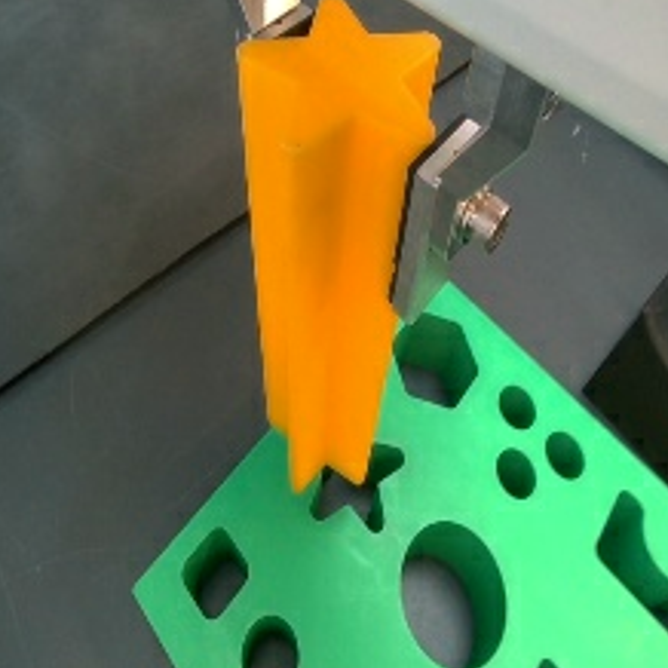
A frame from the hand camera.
Question: From the camera's point of view, is the point at x=543, y=356 or the point at x=4, y=219 farther away?
Answer: point at x=543, y=356

Question: What's the camera depth reading for the point at x=246, y=68? Report lengths in cm. Roughly is fine. Number only.
Answer: 12

Question: Taking the point at x=436, y=638 as the reference, how far behind it is the point at x=139, y=179 in depth? Report lengths in cm. Roughly is fine. Number only.
Answer: 7

Question: What's the distance from my viewpoint to the point at x=565, y=277? Report lengths in cm. Roughly is fine. Number only.
Answer: 40

Question: Estimate depth: the point at x=396, y=231. Report lengths in cm. Roughly is fine. Number only.
Answer: 12

Question: Q: distance between the point at x=565, y=277 and the point at x=246, y=68? Report lengths in cm. Roughly is fine. Number only.
Answer: 35

